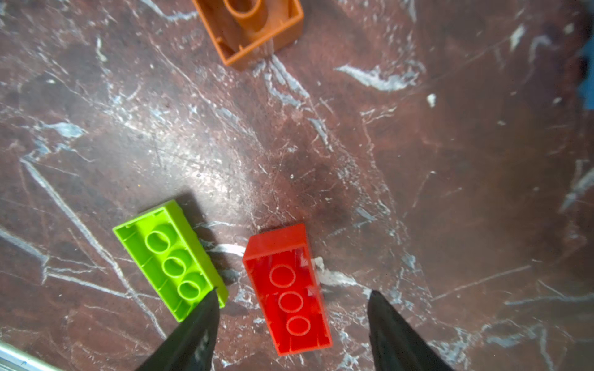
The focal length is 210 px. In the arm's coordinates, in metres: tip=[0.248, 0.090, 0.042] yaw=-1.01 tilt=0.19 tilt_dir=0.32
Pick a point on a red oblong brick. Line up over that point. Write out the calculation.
Red oblong brick: at (286, 282)
Spot straight below the gripper: (292, 280)
Gap right in the picture ≈ -0.004 m
Gap up in the picture ≈ 0.000 m
Picture right, in the arm's axes = (cos(yaw), sin(yaw)) = (cos(-1.01), sin(-1.01)) = (0.532, -0.847)
Picture up, in the arm's axes = (-sin(yaw), cos(yaw)) = (0.847, 0.532)
Move = gap right * picture right + gap up * picture up = -0.004 * (0.532, -0.847) + 0.000 * (0.847, 0.532) = (-0.002, 0.003) m
New position = tip + move = (0.248, 0.090) + (-0.002, 0.003) = (0.246, 0.093) m
Distance to move = sqrt((-0.002)^2 + 0.003^2) = 0.004 m
Lined up before the move (within 0.02 m)? 0.004 < 0.02, so yes
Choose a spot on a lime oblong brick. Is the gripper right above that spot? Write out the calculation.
Lime oblong brick: at (170, 257)
Spot straight below the gripper: (292, 280)
Gap right in the picture ≈ -0.067 m
Gap up in the picture ≈ 0.007 m
Picture right, in the arm's axes = (cos(yaw), sin(yaw)) = (cos(-1.01), sin(-1.01)) = (0.532, -0.847)
Picture up, in the arm's axes = (-sin(yaw), cos(yaw)) = (0.847, 0.532)
Move = gap right * picture right + gap up * picture up = -0.067 * (0.532, -0.847) + 0.007 * (0.847, 0.532) = (-0.030, 0.060) m
New position = tip + move = (0.248, 0.090) + (-0.030, 0.060) = (0.218, 0.150) m
Distance to move = sqrt((-0.030)^2 + 0.060^2) = 0.067 m
Lined up (within 0.02 m)? 0.067 >= 0.02, so no
